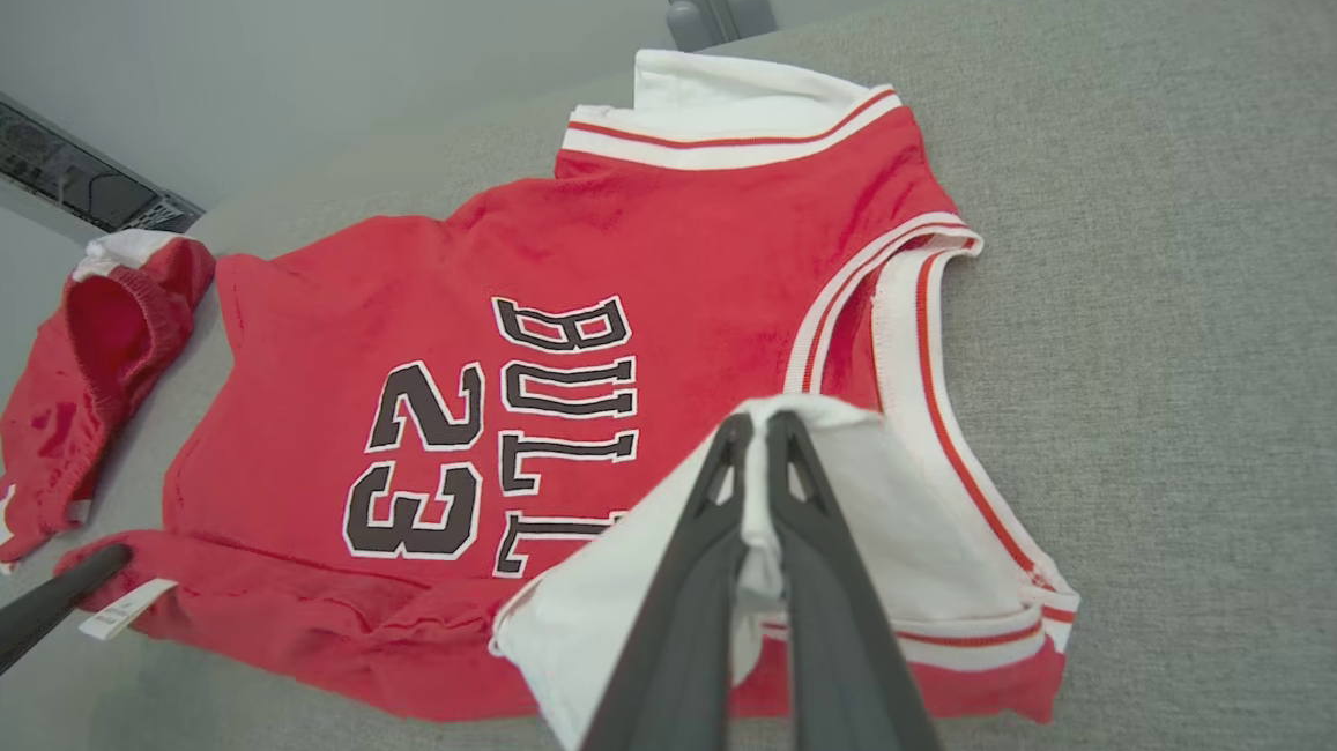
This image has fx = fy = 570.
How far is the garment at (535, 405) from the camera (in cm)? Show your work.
Real size ≈ 37.6 cm
Opposite edges: (177, 583), (950, 201)
Size in pixels = √((950 - 177)² + (583 - 201)²) = 862 px
Distance = focal length · real size / size in pixels = 570 · 37.6 / 862 = 24.9 cm
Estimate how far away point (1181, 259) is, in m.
0.195
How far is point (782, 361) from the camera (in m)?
0.218
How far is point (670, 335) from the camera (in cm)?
24.1
